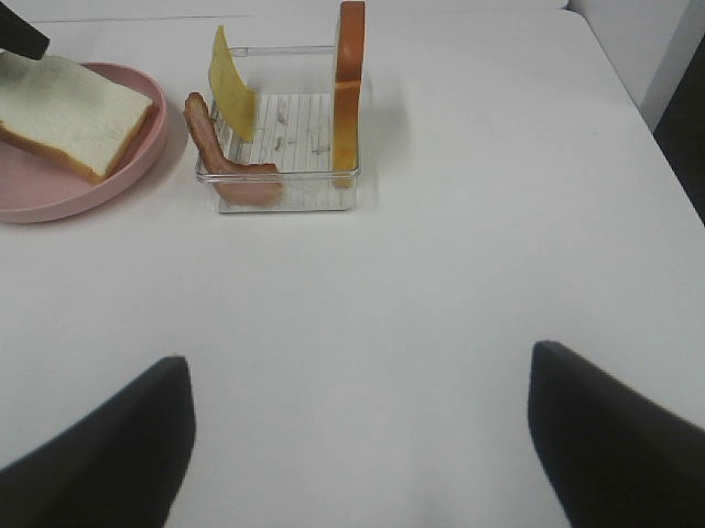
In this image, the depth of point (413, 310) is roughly 406 millimetres.
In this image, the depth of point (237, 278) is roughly 431 millimetres.
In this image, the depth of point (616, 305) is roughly 405 millimetres.
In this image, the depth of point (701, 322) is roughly 394 millimetres.
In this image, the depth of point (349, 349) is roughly 387 millimetres.
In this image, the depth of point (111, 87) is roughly 517 millimetres.
